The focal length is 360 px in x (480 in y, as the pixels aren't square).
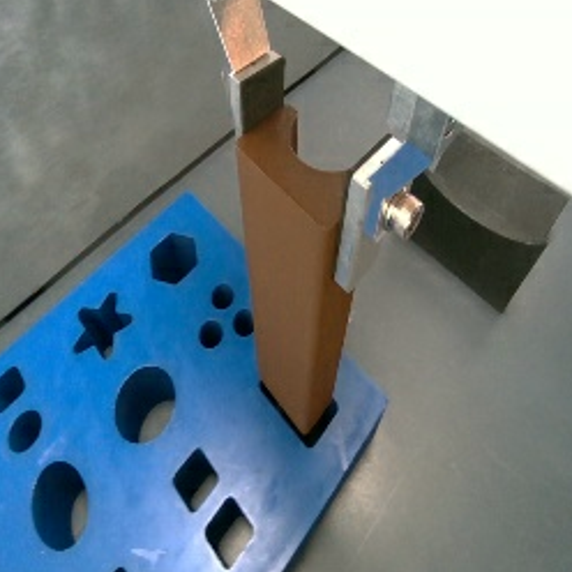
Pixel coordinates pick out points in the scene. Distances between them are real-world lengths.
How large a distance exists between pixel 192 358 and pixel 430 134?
0.211 m

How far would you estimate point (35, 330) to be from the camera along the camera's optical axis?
0.277 meters

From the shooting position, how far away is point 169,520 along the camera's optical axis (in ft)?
0.713

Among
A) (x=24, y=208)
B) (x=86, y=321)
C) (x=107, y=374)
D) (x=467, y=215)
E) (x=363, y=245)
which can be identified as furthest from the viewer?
(x=24, y=208)

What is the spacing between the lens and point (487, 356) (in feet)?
1.035

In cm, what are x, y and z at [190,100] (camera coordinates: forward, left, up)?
(41.6, 11.1, 16.2)

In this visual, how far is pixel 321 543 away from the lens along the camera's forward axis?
0.837ft

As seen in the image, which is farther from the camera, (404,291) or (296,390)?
(404,291)

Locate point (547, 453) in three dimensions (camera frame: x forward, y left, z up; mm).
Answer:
(279, -202, -97)

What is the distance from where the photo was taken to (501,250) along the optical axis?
0.304 meters

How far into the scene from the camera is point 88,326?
290mm

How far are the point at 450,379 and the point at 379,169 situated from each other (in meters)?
0.248

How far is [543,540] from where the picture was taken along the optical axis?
0.833ft

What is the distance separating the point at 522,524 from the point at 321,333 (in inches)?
8.47

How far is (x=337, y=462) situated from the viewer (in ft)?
0.757

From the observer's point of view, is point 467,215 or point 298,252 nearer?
point 298,252

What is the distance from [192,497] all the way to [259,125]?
0.710 feet

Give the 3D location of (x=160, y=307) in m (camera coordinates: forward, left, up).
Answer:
(0.284, 0.100, -0.013)

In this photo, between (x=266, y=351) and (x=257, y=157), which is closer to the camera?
(x=257, y=157)

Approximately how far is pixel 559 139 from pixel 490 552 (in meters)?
0.264

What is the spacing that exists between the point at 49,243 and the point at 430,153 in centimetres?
37.3

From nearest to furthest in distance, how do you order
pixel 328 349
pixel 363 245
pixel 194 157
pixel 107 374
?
pixel 363 245 → pixel 328 349 → pixel 107 374 → pixel 194 157

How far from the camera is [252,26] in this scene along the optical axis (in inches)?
5.07
